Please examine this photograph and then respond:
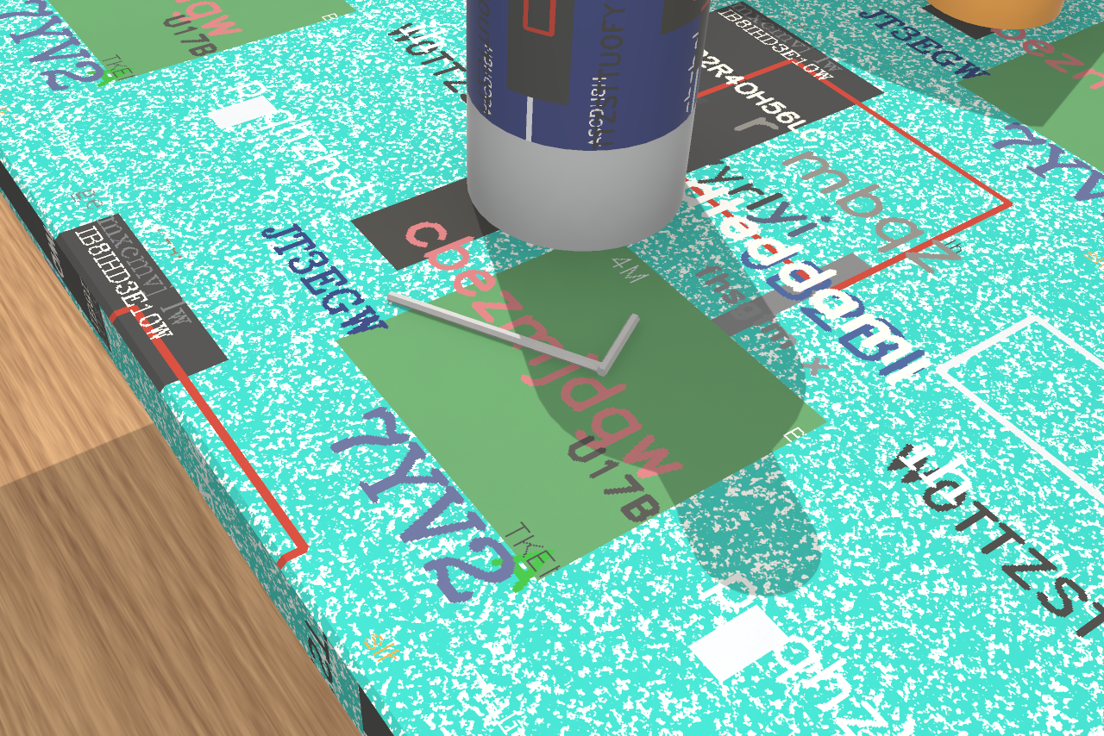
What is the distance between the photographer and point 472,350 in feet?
1.30

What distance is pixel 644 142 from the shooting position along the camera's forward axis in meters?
0.41

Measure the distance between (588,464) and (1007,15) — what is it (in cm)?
30.9

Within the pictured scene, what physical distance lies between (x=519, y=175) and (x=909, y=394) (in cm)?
13.9

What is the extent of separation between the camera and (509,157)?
41.5cm

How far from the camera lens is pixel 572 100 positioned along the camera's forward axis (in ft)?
1.28

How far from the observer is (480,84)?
40.9cm

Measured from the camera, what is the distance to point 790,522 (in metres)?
0.35

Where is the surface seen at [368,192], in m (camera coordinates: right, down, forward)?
(-0.063, -0.060, 0.450)

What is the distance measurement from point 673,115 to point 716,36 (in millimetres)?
141

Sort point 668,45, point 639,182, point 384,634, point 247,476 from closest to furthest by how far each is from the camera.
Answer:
point 384,634 < point 247,476 < point 668,45 < point 639,182

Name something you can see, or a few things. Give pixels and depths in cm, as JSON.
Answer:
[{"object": "hex key", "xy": [520, 339], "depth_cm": 39.6}]

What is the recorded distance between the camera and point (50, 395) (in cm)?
130.2

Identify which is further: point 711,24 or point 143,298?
point 711,24

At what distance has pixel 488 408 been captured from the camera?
37.8cm

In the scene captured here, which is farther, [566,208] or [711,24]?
[711,24]

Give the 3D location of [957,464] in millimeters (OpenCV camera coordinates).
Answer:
(115, 27, 370)

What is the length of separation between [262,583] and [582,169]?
158mm
